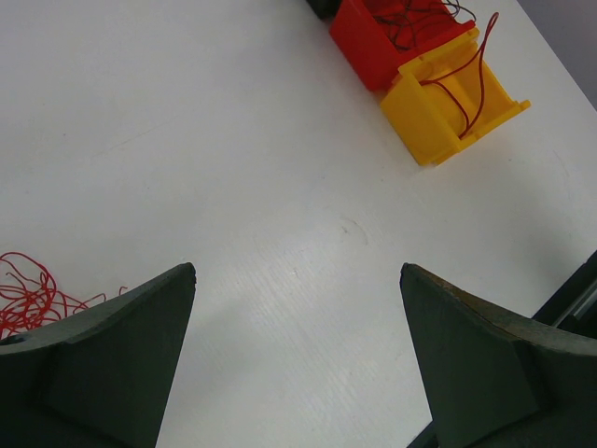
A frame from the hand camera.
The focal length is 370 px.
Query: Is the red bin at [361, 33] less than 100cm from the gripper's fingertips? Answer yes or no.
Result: yes
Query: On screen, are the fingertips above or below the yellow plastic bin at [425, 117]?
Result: below
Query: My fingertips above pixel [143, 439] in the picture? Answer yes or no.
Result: yes
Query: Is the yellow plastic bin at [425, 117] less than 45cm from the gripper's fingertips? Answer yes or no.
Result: yes
